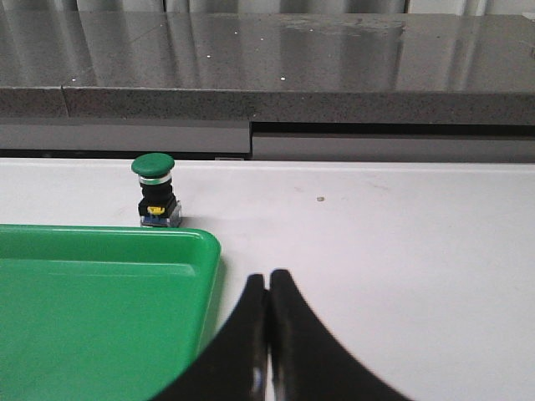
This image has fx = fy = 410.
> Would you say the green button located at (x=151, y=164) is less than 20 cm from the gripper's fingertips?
no
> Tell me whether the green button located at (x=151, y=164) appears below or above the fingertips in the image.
above
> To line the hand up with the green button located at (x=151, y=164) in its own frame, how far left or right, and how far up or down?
left by 10.7 cm, down by 3.8 cm
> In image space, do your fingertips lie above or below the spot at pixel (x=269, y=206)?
below
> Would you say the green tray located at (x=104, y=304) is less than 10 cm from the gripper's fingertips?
no
